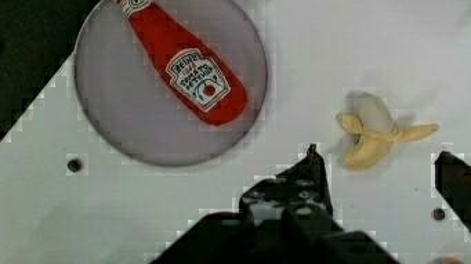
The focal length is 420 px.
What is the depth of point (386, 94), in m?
0.578
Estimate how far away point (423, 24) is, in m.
0.580
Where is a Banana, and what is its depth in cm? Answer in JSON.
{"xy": [376, 133], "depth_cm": 56.1}
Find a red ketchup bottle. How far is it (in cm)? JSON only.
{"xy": [177, 61], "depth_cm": 51.2}
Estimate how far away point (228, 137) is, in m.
0.567
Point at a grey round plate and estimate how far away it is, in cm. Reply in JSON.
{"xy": [116, 119], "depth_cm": 56.8}
